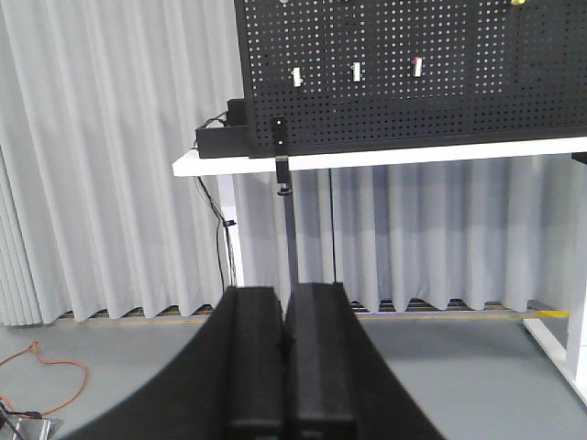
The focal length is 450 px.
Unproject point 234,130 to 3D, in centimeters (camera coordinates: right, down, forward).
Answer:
(-11.6, -16.6, 106.1)

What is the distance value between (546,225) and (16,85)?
83.68 inches

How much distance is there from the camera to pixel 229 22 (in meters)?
1.614

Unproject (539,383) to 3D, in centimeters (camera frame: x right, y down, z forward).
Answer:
(82.5, 58.9, 146.6)

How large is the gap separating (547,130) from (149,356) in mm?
1516

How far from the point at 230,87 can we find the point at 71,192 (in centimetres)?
81.1

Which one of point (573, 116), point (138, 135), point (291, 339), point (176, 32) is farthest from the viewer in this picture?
point (138, 135)

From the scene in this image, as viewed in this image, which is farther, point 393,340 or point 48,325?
point 48,325

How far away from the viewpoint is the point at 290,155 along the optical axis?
104.0cm

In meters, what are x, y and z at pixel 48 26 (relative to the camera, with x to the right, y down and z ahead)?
(-0.882, -0.656, 1.699)

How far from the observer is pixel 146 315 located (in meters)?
1.965

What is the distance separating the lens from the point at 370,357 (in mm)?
85

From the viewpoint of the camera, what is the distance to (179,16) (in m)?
1.623

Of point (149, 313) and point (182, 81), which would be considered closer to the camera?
point (182, 81)

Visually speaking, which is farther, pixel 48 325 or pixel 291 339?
pixel 48 325

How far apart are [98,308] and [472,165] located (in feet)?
5.585

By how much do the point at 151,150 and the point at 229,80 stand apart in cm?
42.2

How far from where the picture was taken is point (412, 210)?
5.887ft

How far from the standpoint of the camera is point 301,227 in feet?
5.874

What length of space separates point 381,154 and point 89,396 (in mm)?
1279

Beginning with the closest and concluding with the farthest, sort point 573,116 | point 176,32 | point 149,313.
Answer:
point 573,116, point 176,32, point 149,313

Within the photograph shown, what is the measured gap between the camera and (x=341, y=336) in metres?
0.091

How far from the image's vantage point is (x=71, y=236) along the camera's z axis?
1.925m
